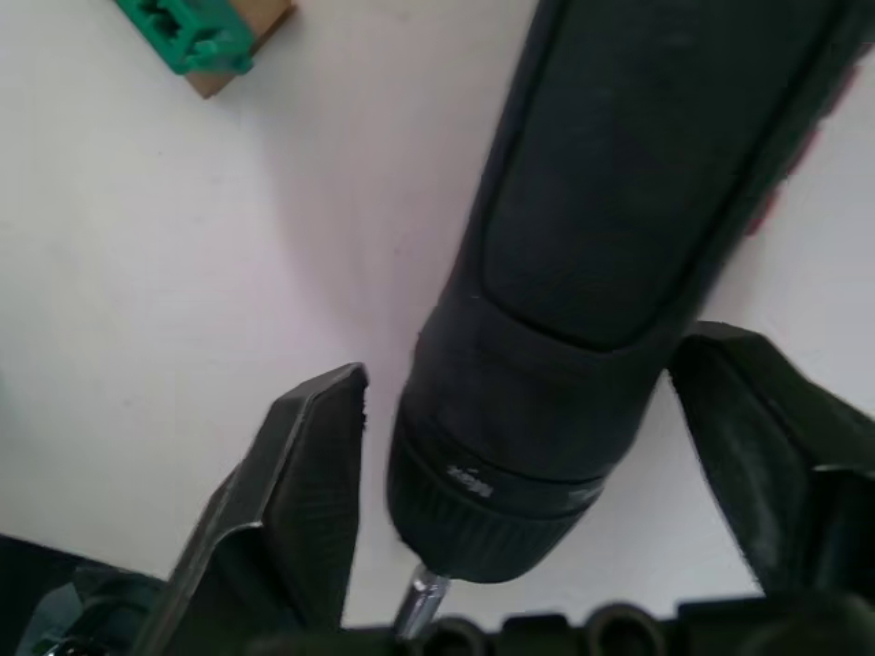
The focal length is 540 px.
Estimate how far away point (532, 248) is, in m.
0.07
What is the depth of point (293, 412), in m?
0.08
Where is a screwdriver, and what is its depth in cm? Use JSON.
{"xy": [658, 116], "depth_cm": 6.2}
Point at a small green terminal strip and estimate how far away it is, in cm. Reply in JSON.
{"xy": [198, 34], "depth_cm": 8.5}
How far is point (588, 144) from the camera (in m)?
0.07
